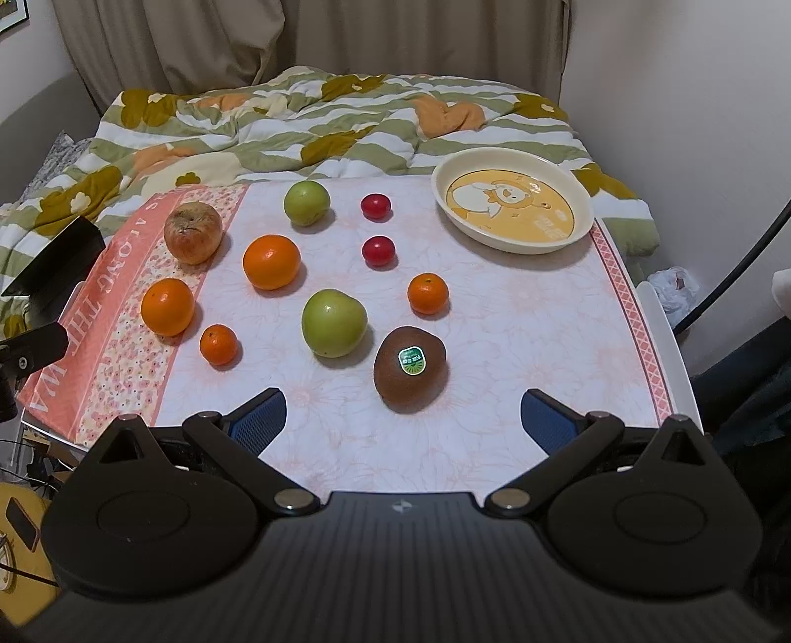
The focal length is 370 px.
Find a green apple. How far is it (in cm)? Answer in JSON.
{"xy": [333, 318], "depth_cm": 28.7}
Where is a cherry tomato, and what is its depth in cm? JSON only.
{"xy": [377, 251], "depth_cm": 36.8}
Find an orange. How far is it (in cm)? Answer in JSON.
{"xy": [168, 302], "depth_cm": 30.3}
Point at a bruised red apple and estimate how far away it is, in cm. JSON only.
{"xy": [193, 226], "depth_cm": 34.8}
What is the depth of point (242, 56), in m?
1.12
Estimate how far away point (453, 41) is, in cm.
120.5
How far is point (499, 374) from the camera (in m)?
0.31
